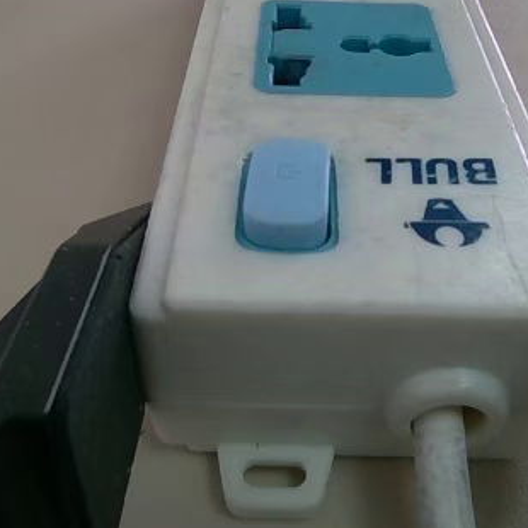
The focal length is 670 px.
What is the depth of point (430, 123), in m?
0.104
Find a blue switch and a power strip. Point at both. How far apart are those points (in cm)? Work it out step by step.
Blue switch: pixel (285, 188), depth ≈ 8.7 cm
Power strip: pixel (365, 263), depth ≈ 8.2 cm
Difference in the image plane ≈ 1.3 cm
Depth difference = 8.7 - 8.2 = 0.5 cm
Straight-line distance = √(difference in the image plane² + depth difference²) = √(1.3² + 0.5²) = 1.4 cm
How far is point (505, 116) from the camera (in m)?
0.106
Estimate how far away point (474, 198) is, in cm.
9.1
